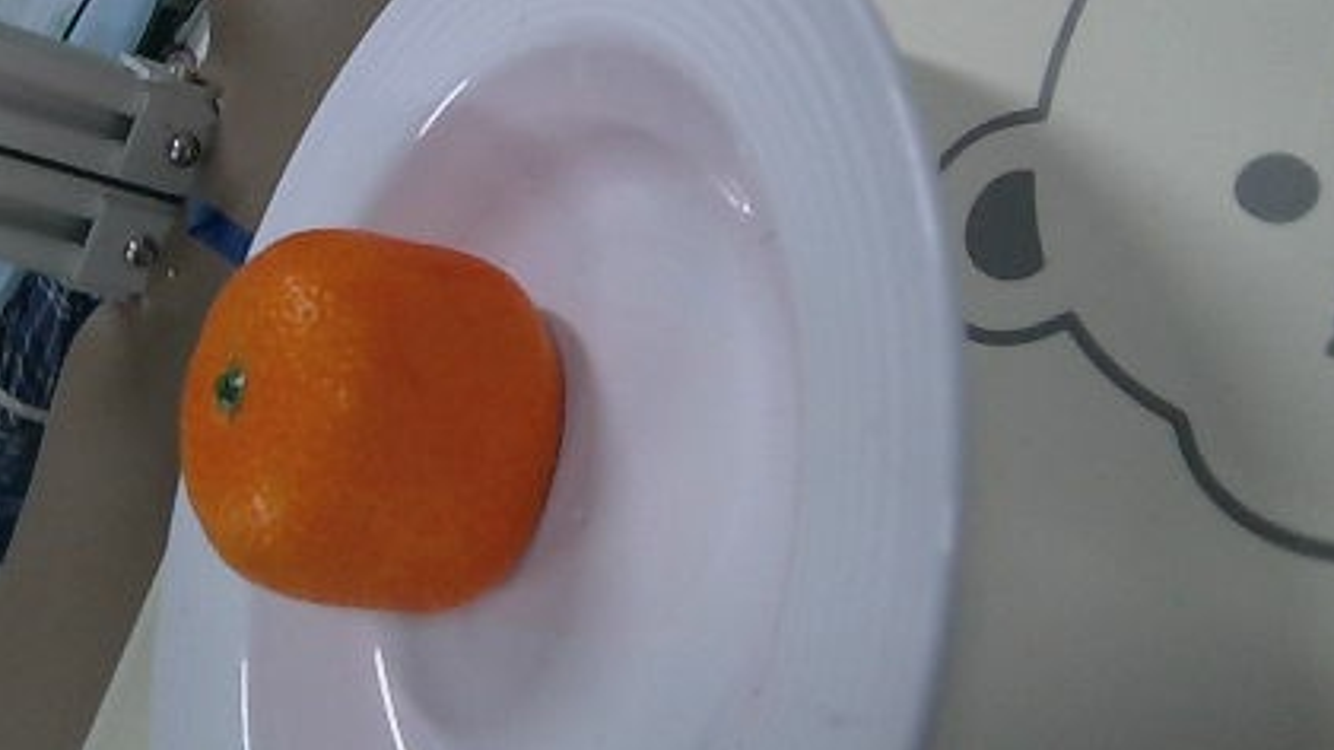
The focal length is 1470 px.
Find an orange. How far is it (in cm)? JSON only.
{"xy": [376, 414], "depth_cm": 23.1}
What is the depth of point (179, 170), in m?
0.425
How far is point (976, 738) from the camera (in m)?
0.201
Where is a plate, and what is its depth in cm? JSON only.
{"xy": [760, 395], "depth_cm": 21.9}
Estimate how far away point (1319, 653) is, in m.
0.171
